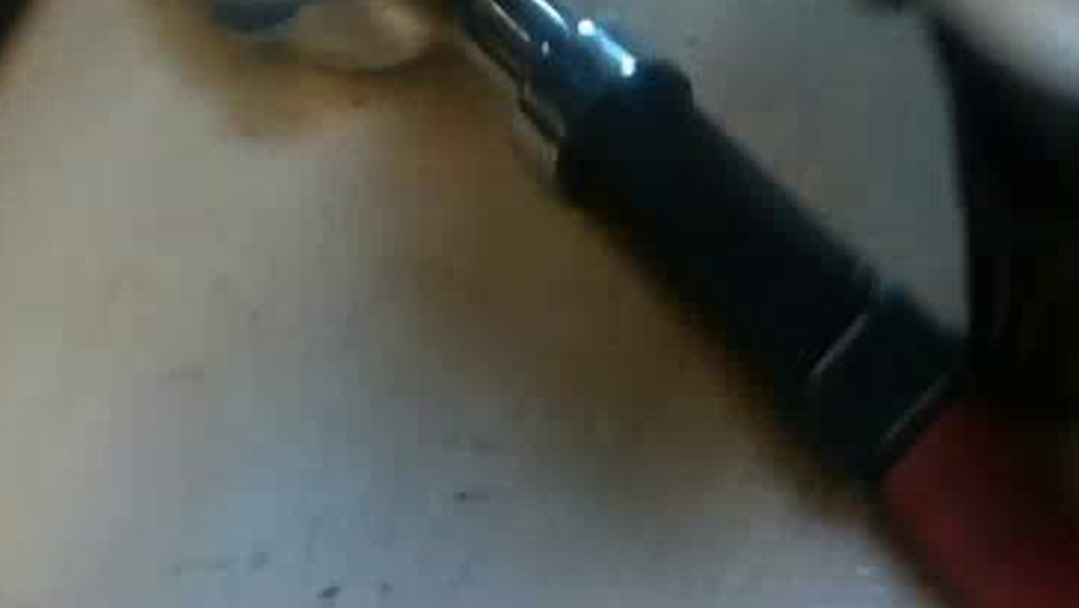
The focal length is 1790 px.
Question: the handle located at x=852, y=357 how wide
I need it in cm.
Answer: 2.1 cm.

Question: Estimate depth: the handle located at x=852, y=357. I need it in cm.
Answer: 26.2 cm.

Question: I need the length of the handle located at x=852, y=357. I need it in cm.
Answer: 7.1 cm.

